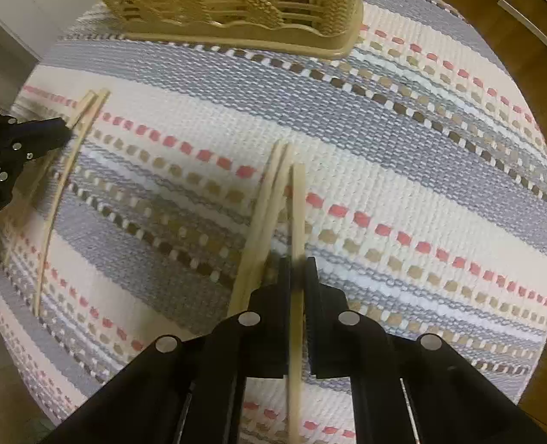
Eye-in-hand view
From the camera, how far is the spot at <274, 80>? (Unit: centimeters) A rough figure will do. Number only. 14
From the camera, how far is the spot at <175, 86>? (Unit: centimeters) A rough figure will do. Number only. 14
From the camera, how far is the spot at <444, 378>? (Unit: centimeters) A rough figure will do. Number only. 5
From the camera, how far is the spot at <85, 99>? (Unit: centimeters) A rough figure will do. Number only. 16
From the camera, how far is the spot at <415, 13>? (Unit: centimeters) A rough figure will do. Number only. 13
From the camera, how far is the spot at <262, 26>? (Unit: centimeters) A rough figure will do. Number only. 12
